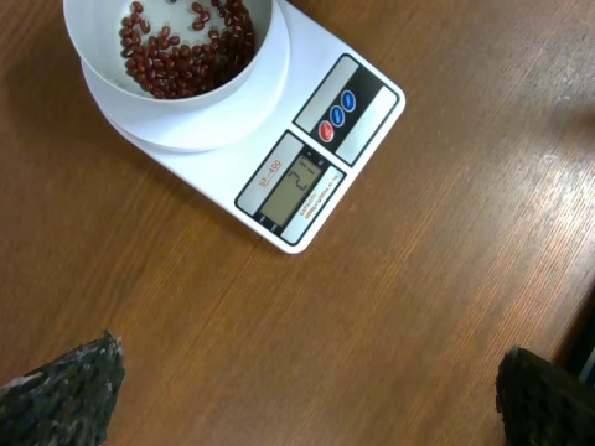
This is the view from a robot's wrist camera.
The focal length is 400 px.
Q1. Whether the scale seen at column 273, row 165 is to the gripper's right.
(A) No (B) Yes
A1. A

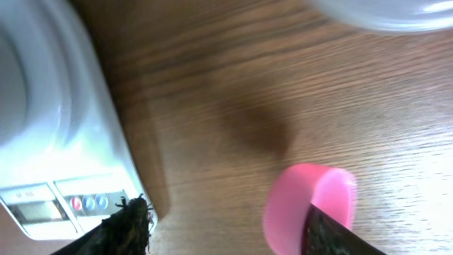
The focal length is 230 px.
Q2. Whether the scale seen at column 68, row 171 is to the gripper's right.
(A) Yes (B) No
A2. B

